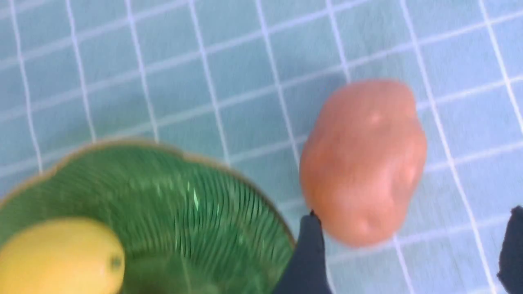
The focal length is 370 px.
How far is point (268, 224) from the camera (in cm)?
22.7
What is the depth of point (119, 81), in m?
0.282
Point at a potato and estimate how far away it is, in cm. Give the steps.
Position in the image: (363, 163)
Edge pixels: (333, 237), (394, 80)
Size in the image = √((394 − 333)² + (237 − 80)²) = 168 px
Actual size ≈ 9.5 cm
Distance = focal length × actual size / size in the image = 370 × 9.5 / 168 = 20.9 cm
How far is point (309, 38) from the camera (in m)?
0.263
